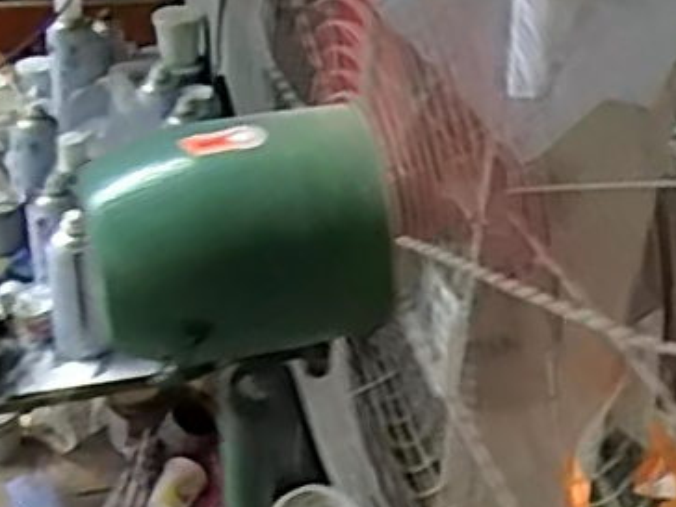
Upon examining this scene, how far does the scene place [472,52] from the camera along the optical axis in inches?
42.84

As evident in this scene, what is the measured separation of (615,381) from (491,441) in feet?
0.618

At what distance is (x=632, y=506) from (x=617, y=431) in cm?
10.1

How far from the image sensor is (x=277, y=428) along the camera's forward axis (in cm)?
112.1

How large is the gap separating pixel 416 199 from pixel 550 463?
85.0 cm

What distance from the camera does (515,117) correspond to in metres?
1.156

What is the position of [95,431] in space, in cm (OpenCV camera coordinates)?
(-39.2, 28.9, 174.5)

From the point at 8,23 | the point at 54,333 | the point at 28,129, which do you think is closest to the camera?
the point at 54,333

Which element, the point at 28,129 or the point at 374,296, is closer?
the point at 374,296

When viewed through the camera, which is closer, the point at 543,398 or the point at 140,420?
the point at 543,398

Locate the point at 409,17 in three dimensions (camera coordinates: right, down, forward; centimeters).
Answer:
(7.2, -23.6, 106.9)

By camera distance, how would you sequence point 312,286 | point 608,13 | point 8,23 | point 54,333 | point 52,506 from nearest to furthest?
point 312,286, point 608,13, point 54,333, point 52,506, point 8,23

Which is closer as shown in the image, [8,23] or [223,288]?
[223,288]

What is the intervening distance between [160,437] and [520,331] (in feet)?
1.889

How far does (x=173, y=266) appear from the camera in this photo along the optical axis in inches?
24.25

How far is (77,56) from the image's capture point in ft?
4.923

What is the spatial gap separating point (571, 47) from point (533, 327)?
414mm

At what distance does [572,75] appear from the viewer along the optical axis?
45.87 inches

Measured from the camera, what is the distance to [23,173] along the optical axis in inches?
55.90

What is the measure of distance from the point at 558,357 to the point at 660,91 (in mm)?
380

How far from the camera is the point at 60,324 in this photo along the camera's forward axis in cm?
125.3

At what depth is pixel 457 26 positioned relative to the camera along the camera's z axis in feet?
3.515

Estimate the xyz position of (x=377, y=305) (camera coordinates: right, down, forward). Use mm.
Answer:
(24, 31, 637)
